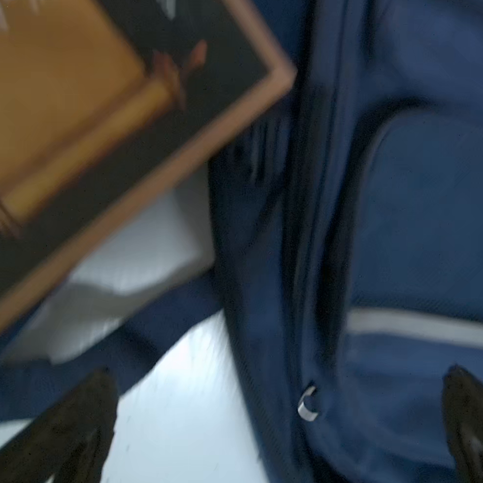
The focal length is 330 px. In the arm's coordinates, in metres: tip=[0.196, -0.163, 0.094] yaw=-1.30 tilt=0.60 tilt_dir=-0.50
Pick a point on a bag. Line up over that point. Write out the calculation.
Bag: pixel (444, 238)
Spot straight below the gripper: (206, 296)
Gap right in the picture ≈ 0.120 m
Gap up in the picture ≈ 0.027 m
Picture right, in the arm's axes = (cos(yaw), sin(yaw)) = (cos(-1.30), sin(-1.30)) = (0.267, -0.964)
Picture up, in the arm's axes = (-sin(yaw), cos(yaw)) = (0.964, 0.267)
Move = gap right × picture right + gap up × picture up = 0.120 × (0.267, -0.964) + 0.027 × (0.964, 0.267) = (0.058, -0.108) m
Goal = tip + move = (0.196, -0.163) + (0.058, -0.108) = (0.254, -0.271) m
Length of the move = √(0.058² + (-0.108)²) = 0.123 m
Lined up to begin with (within 0.02 m)? 0.123 ≥ 0.02, so no
